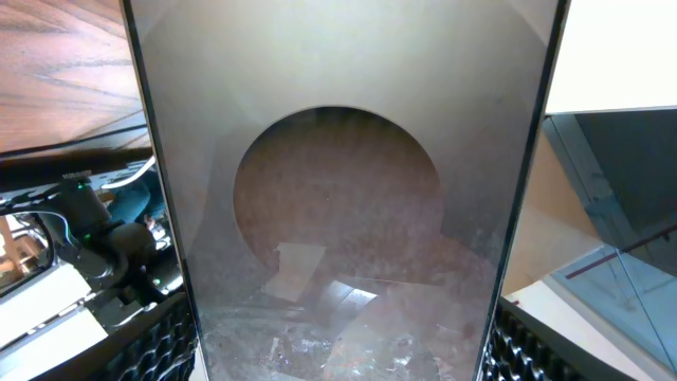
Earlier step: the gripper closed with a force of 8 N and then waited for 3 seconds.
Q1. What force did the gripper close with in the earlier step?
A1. The gripper closed with a force of 8 N.

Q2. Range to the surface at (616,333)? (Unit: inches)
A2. about 76 inches

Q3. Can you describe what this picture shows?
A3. A large, smudged flat panel with reflections fills the middle of the view, with a wood-grained surface, cables and dark equipment to the left and pale surfaces and glass to the right.

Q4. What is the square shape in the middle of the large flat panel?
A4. The shape in the middle of the panel is round, not square.

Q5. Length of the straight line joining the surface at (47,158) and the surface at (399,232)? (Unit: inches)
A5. about 19 inches

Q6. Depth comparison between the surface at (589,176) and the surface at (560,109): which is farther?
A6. the surface at (589,176)

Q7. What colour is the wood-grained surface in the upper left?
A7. Reddish brown

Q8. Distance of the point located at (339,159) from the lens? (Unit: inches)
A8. about 3 inches

